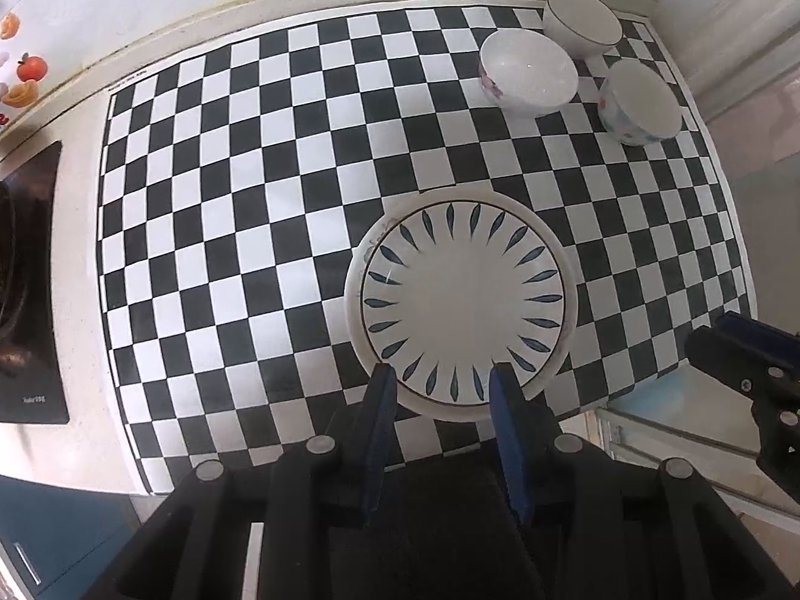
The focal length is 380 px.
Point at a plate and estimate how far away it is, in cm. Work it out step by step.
Location: (462, 282)
Edges: (355, 351), (563, 255)
Size in the image = sqrt((563 - 355)**2 + (351 - 255)**2) = 229 px
Real size ~ 19.8 cm
Depth = focal length * real size / size in the image = 380 * 19.8 / 229 = 32.9 cm
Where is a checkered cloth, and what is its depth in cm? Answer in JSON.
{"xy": [252, 158], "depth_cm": 35.1}
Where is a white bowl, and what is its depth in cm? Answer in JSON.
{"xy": [527, 73], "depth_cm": 37.3}
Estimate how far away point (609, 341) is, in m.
0.385
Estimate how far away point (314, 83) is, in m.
0.371
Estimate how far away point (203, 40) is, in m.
0.357
